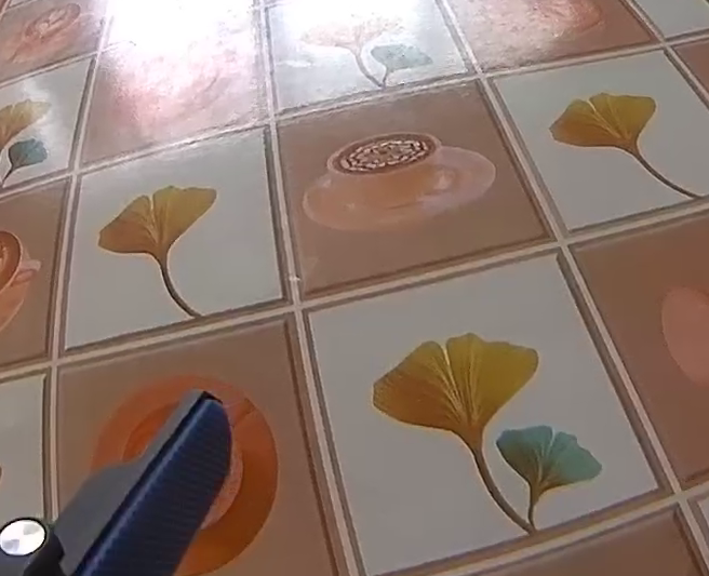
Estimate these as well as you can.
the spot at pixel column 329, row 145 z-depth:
28 cm
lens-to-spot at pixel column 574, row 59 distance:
29 cm
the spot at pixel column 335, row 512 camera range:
19 cm
